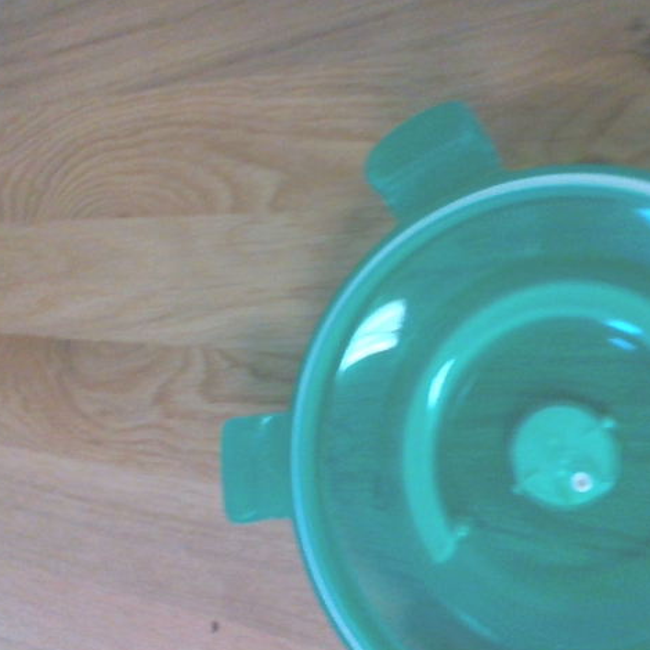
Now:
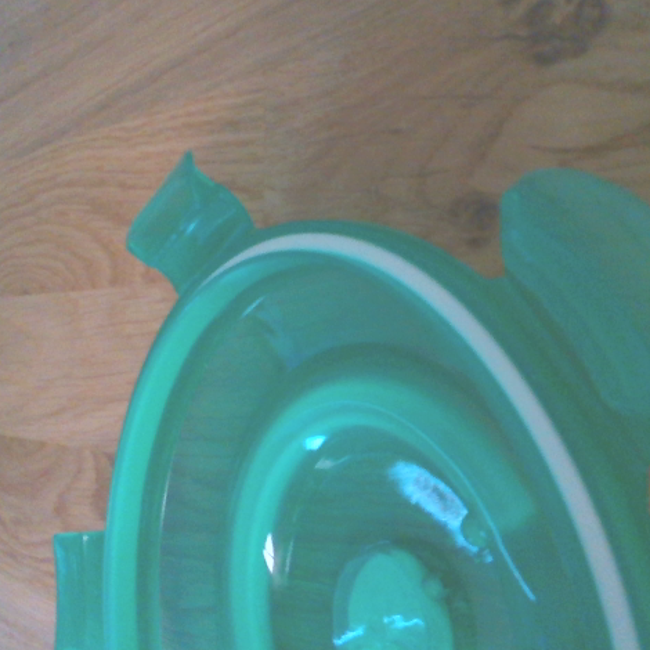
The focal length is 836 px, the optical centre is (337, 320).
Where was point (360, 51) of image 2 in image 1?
[502, 48]
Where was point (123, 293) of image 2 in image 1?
[245, 219]
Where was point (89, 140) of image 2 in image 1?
[209, 90]
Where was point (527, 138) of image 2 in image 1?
[641, 121]
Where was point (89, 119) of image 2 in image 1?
[210, 72]
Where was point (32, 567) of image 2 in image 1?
[123, 449]
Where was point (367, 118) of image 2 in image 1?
[506, 96]
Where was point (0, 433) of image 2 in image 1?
[84, 337]
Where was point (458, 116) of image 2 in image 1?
[586, 102]
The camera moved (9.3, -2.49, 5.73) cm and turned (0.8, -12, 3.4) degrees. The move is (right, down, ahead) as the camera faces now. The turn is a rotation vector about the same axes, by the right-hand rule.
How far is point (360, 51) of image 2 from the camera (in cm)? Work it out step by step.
Match in image 1: (502, 48)
Lens distortion: small
With the camera's turn undone = (502, 48) rotated by (-0.8, 12, -3.4) degrees = (676, 29)
Shift in x = 676 - 360 = 316 px
Pixels from centre = 676 - 337 = 339 px
Depth = (focal length * move right - pixels from centre * move ahead) / shift = (836 * 9.3 - 339 * 5.73) / 316 = (7774.8 - 1942.47) / 316 = 5832.33 / 316 = 18.5 cm
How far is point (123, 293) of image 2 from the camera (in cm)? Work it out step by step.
Match in image 1: (245, 219)
Lens distortion: small
With the camera's turn undone = (245, 219) rotated by (-0.8, 12, -3.4) degrees = (415, 231)
Shift in x = 415 - 123 = 292 px
Pixels from centre = 415 - 337 = 78 px
Depth = (focal length * move right - pixels from centre * move ahead) / shift = (836 * 9.3 - 78 * 5.73) / 292 = (7774.8 - 446.94) / 292 = 7327.86 / 292 = 25.1 cm
